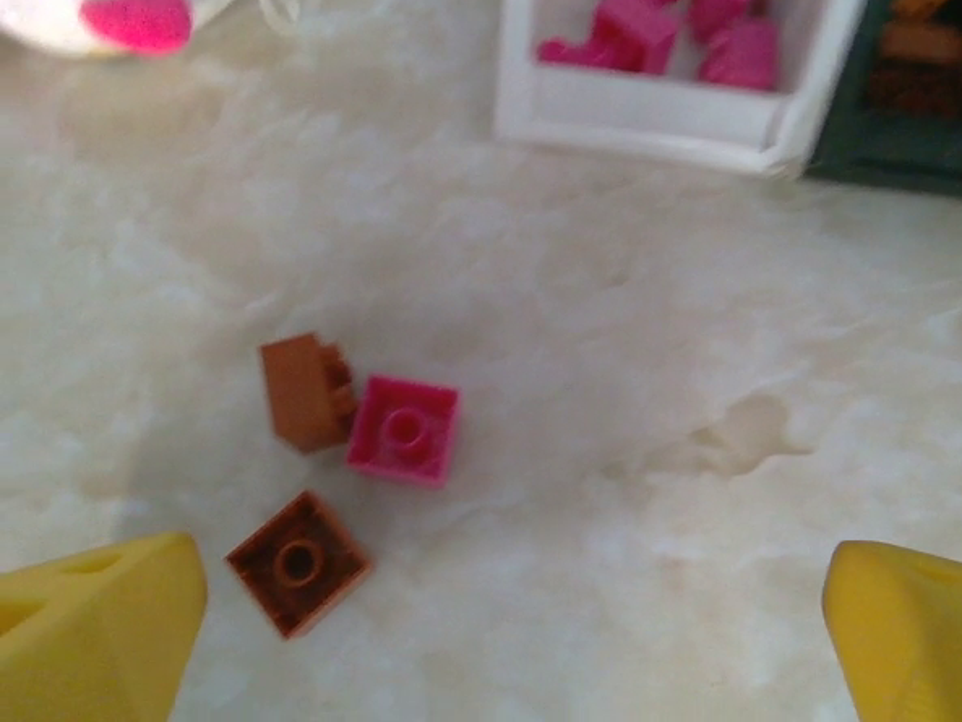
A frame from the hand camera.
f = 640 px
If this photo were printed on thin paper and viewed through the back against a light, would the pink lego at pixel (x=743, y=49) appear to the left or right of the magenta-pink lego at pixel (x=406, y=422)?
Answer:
left
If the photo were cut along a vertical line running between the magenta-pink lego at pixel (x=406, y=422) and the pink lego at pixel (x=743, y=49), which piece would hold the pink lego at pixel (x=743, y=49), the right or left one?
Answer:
right
